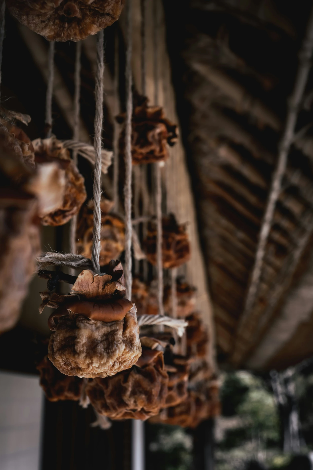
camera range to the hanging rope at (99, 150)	35.3 centimetres.
